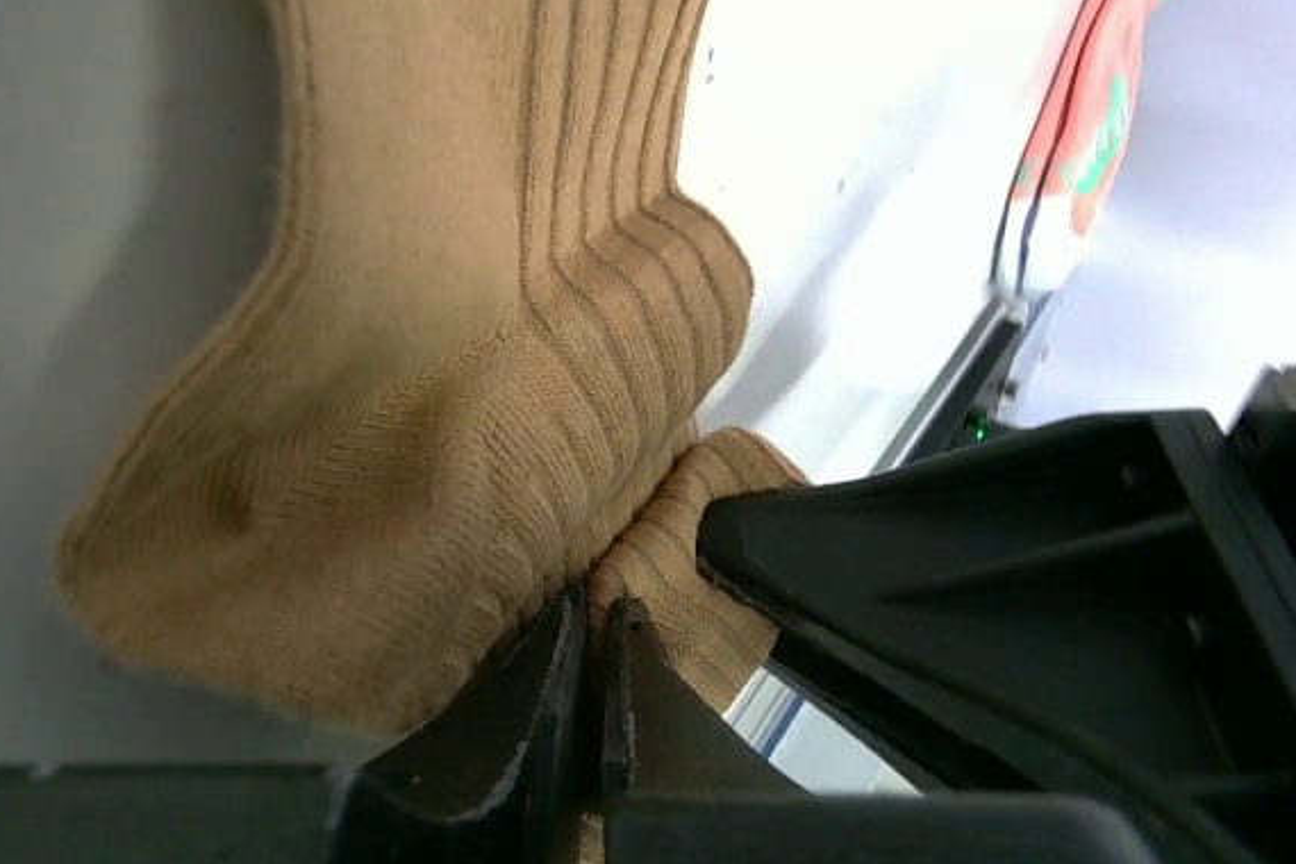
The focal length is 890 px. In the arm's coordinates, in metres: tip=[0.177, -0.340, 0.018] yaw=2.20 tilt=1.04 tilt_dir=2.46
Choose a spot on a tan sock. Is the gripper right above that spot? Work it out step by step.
Tan sock: pixel (471, 349)
Spot straight below the gripper: (602, 614)
Gap right in the image: about -0.018 m
Gap up in the image: about 0.057 m
Image right, in the arm's axes = (cos(yaw), sin(yaw)) = (cos(2.20), sin(2.20)) = (-0.589, 0.808)
Image up, in the arm's axes = (-sin(yaw), cos(yaw)) = (-0.808, -0.589)
Move = gap right * image right + gap up * image up = -0.018 * (-0.589, 0.808) + 0.057 * (-0.808, -0.589) = (-0.035, -0.048) m
Target = tip + move = (0.177, -0.340) + (-0.035, -0.048) = (0.142, -0.388) m
Distance to move = sqrt((-0.035)^2 + (-0.048)^2) = 0.059 m
Lined up (within 0.02 m)? 0.059 >= 0.02, so no
